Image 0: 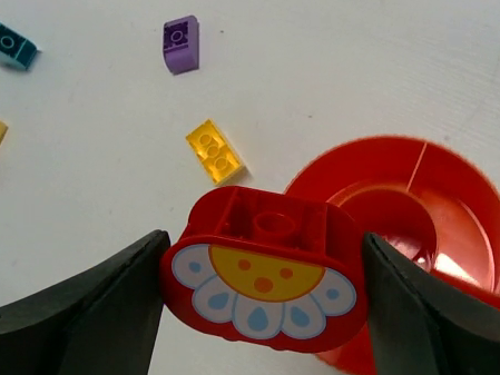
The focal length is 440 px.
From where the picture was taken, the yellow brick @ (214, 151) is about 16.3 in away.
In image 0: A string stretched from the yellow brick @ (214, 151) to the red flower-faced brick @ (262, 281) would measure 11.7 in.
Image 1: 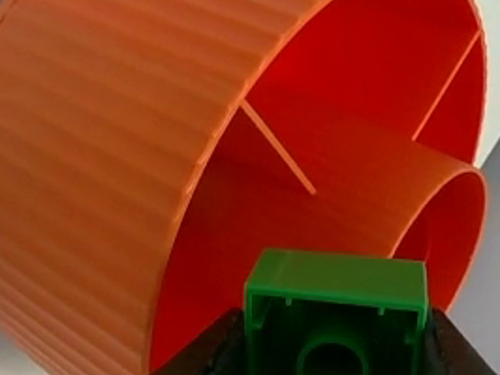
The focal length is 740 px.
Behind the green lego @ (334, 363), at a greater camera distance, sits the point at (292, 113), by 2.3 in.
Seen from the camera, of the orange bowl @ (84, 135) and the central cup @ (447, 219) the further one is the central cup.
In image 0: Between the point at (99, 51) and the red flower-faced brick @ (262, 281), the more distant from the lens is the point at (99, 51).
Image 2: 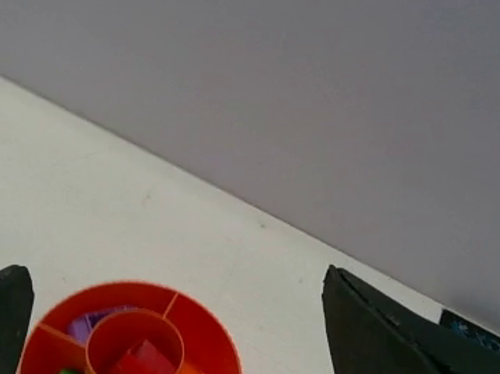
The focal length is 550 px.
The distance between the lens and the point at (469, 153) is 19.8 in.
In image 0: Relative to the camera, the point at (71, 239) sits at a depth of 18.1 in.
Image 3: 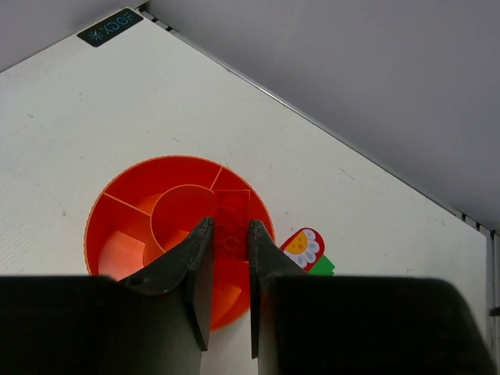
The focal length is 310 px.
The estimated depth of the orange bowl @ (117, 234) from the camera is 11.5 in.
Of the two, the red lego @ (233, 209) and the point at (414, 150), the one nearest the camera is the red lego @ (233, 209).
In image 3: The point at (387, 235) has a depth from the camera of 17.0 in.
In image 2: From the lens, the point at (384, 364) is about 4.2 in away.
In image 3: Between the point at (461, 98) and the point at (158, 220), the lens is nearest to the point at (158, 220).
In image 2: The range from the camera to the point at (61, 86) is 27.2 in.
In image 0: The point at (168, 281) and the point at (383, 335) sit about 2.5 in from each other.
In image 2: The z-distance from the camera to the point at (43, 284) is 19.5 in.
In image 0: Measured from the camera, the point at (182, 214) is 16.7 in away.
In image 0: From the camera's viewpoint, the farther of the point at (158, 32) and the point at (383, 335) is the point at (158, 32).
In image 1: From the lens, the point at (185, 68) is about 5.8 in away.
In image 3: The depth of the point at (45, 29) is 15.1 in.
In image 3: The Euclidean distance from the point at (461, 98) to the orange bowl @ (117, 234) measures 18.7 in.
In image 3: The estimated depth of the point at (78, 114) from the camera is 14.5 in.
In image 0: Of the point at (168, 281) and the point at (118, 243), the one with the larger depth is the point at (118, 243).
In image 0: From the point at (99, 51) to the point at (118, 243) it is 9.7 in.
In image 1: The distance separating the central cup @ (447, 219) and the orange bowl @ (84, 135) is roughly 4.2 in.
